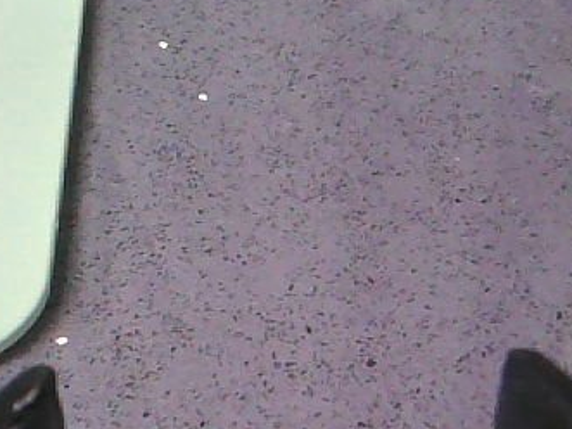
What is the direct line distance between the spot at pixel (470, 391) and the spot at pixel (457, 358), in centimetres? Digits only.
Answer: 1.4
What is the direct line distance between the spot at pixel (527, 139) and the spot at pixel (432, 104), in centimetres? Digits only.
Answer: 4.7
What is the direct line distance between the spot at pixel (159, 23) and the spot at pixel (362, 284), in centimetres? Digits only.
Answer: 20.0
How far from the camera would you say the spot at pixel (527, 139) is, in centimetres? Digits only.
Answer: 38.3
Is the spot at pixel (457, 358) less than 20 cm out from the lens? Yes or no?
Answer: no
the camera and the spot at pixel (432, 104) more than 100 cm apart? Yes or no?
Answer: no
